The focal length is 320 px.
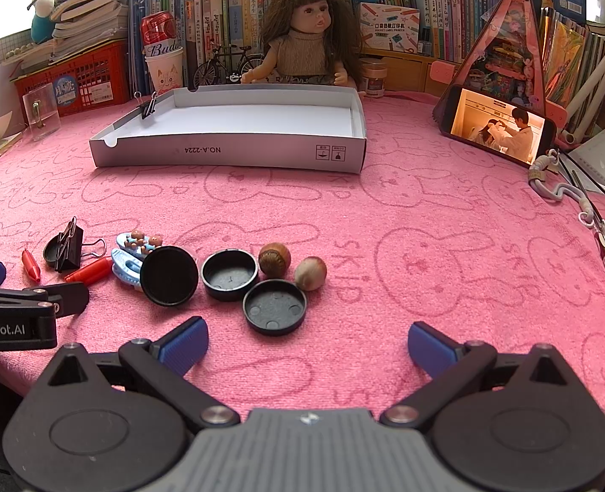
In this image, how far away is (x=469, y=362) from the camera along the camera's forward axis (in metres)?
0.073

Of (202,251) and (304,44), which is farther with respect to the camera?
(304,44)

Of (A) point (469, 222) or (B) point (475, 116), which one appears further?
(B) point (475, 116)

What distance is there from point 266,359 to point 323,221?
0.117 m

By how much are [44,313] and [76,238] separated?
0.087 m

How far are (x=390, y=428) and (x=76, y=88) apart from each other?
0.840m

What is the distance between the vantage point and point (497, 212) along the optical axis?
0.812ft

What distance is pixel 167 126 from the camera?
1.281 feet

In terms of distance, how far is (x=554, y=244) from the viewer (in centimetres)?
21.7

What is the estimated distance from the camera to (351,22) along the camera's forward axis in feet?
1.471

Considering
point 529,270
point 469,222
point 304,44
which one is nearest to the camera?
point 529,270

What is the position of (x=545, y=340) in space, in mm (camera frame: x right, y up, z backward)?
(150, -58, -146)

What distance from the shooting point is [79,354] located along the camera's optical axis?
70mm

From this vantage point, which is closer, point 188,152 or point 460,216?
point 460,216

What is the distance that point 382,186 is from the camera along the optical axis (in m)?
0.274

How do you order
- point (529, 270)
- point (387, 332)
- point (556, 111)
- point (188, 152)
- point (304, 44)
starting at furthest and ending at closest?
point (304, 44) → point (556, 111) → point (188, 152) → point (529, 270) → point (387, 332)

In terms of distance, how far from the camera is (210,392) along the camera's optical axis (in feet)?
0.432

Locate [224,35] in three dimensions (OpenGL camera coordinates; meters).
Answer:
(-0.165, 0.438, -0.540)

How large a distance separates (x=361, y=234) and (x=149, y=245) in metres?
0.145

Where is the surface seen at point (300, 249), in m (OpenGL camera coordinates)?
(-0.001, -0.002, -0.209)

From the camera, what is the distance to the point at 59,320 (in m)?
0.154

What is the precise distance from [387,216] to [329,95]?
292 millimetres

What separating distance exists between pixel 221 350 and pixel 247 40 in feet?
2.056
